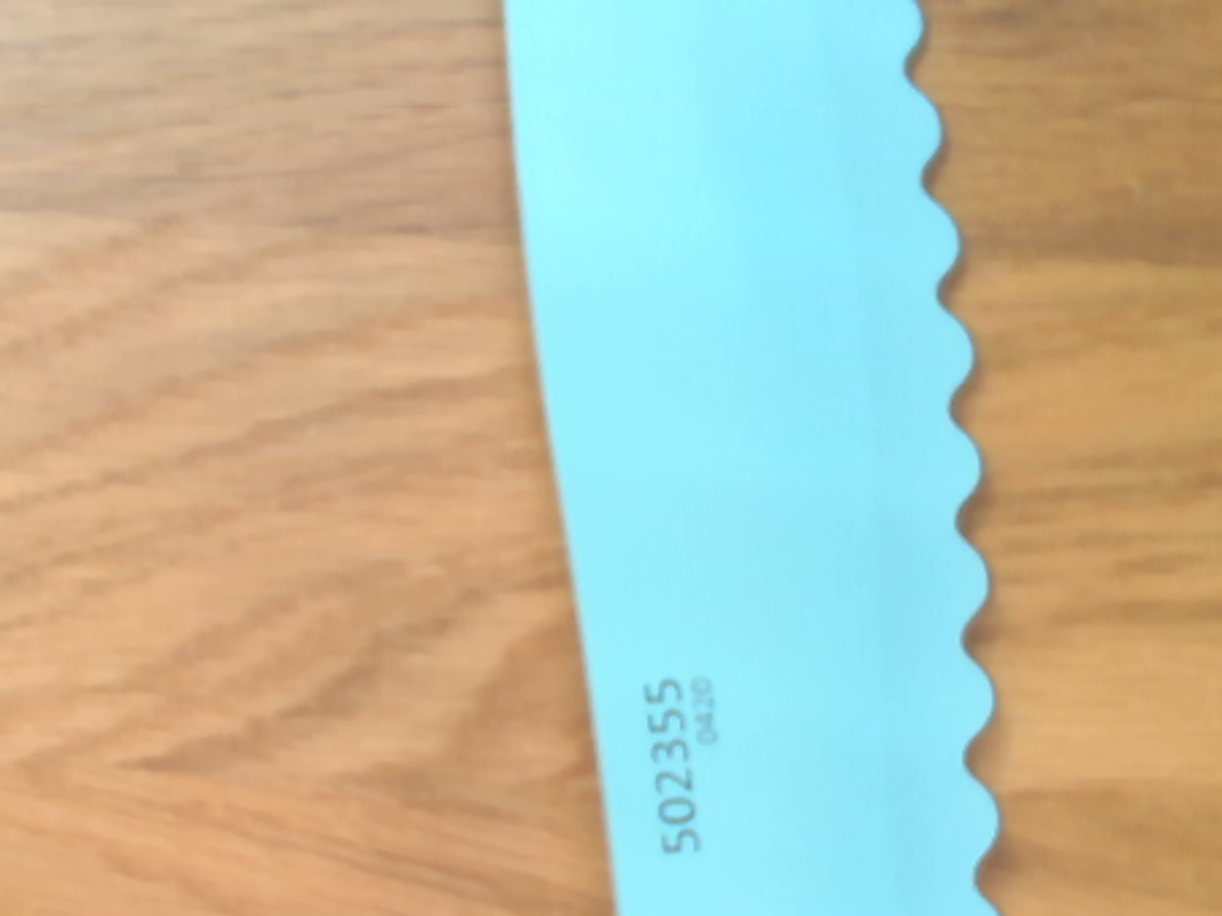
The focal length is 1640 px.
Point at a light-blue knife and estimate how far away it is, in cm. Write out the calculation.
Pixel: (765, 597)
Endpoints: (587, 661), (967, 625)
Span in the image = sqrt((967 - 587)^2 + (661 - 625)^2) = 382 px
True span ≈ 3.2 cm
Distance = focal length * true span / span in the image = 1640 * 3.2 / 382 = 13.7 cm
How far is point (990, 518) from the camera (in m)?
0.139
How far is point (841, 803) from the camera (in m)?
0.135
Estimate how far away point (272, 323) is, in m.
0.143
